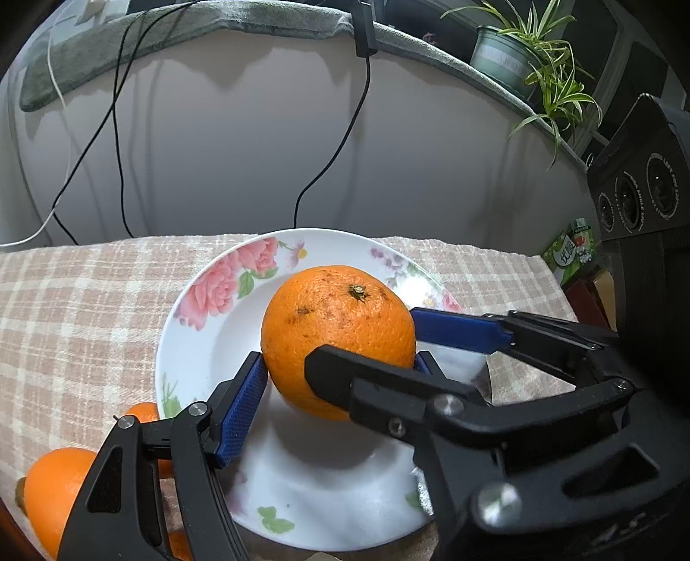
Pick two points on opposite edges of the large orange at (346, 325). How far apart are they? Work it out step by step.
Actual span ≈ 6.4 cm
Edges: (274, 384), (390, 290)
Span in the image = √((390 - 274)² + (384 - 290)²) = 149 px
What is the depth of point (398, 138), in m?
0.304
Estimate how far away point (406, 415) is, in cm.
5.2
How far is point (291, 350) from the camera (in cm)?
9.5
